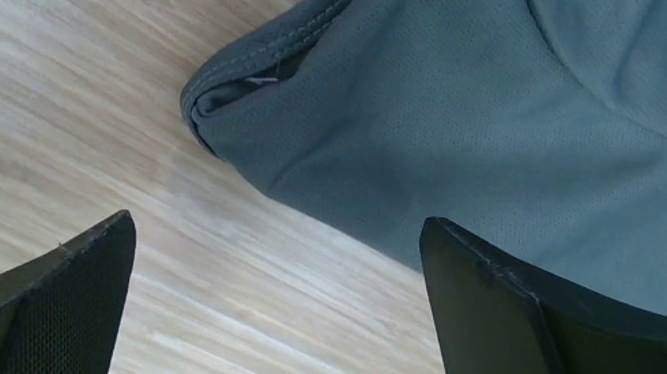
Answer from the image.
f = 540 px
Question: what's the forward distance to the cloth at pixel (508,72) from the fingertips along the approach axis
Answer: The approach depth from the fingertips to the cloth at pixel (508,72) is about 1.9 in.

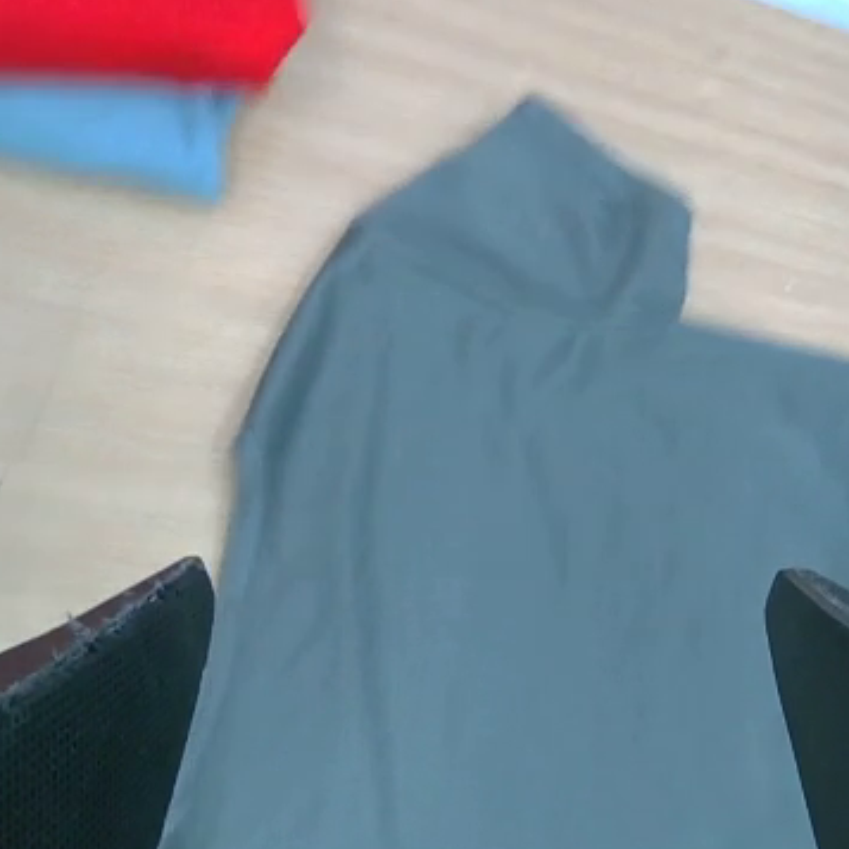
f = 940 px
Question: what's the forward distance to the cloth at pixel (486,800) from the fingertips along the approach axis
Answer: The approach depth from the fingertips to the cloth at pixel (486,800) is about 2.8 in.

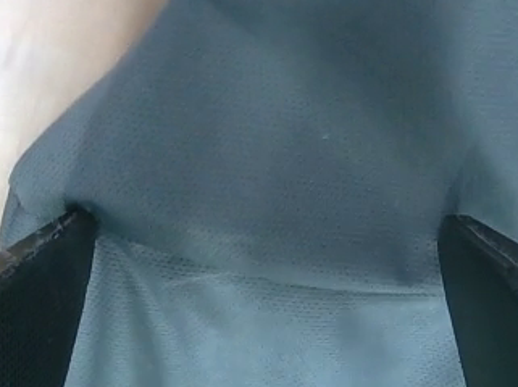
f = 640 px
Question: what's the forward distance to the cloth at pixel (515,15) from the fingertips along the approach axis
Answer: The approach depth from the fingertips to the cloth at pixel (515,15) is about 1.2 in.

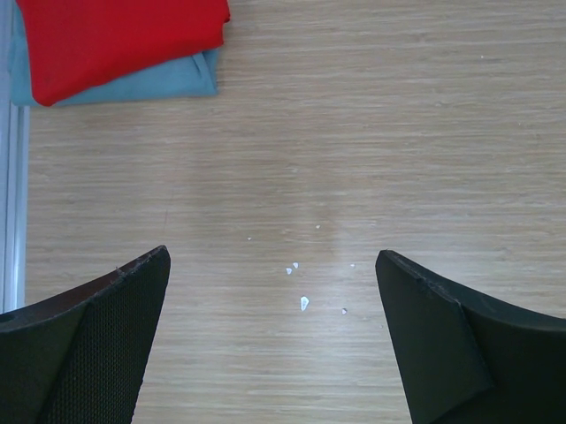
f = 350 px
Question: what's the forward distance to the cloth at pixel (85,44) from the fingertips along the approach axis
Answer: The approach depth from the fingertips to the cloth at pixel (85,44) is about 11.8 in.

